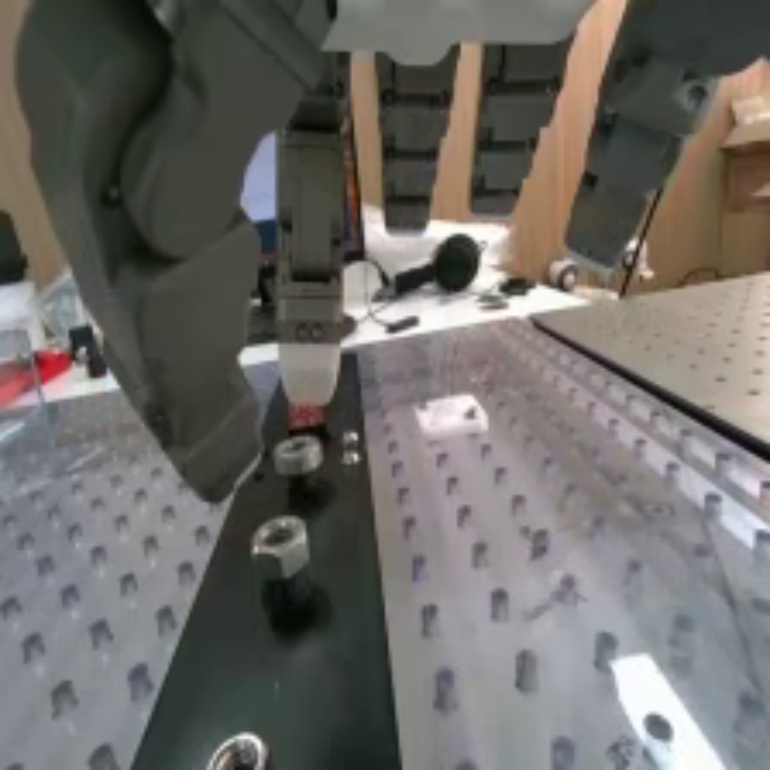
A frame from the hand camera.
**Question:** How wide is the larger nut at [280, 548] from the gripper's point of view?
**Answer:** About 18 mm

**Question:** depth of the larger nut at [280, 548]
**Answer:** About 158 mm

